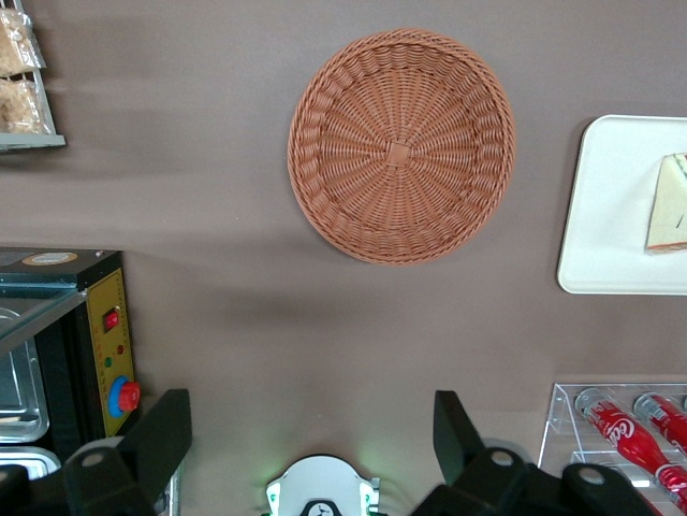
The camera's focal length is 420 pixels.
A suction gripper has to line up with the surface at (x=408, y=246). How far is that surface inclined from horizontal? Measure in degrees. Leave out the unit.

49

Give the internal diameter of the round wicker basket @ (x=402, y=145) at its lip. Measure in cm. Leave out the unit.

27.4

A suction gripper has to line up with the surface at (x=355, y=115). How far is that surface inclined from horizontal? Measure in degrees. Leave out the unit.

3

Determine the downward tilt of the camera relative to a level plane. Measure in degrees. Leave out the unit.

74

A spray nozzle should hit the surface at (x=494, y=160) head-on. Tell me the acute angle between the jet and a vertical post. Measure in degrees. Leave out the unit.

61

